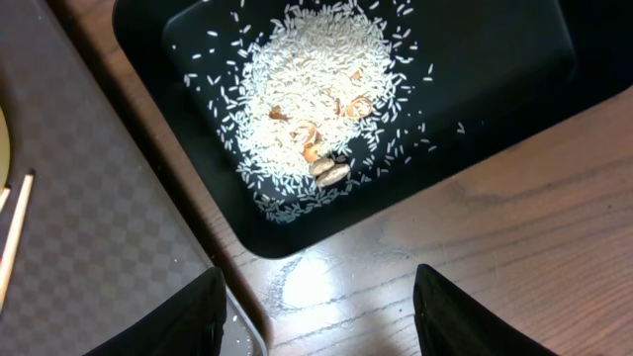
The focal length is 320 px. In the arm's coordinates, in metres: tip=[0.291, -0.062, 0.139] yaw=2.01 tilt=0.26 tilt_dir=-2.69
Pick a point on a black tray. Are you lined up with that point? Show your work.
Black tray: at (521, 75)
Where the gripper would land: (314, 189)
Offset right in the image: about 0.144 m
Offset up in the image: about 0.084 m
Image right, in the arm's axes = (cos(yaw), sin(yaw)) = (cos(2.01), sin(2.01)) = (-0.425, 0.905)
Image up, in the arm's axes = (-sin(yaw), cos(yaw)) = (-0.905, -0.425)
Move = offset right * image right + offset up * image up = 0.144 * (-0.425, 0.905) + 0.084 * (-0.905, -0.425) = (-0.137, 0.095) m
New position = tip + move = (0.291, -0.062) + (-0.137, 0.095) = (0.154, 0.033) m
Length of the move = sqrt((-0.137)^2 + 0.095^2) = 0.167 m
Lined up (within 0.02 m)? 0.167 >= 0.02, so no
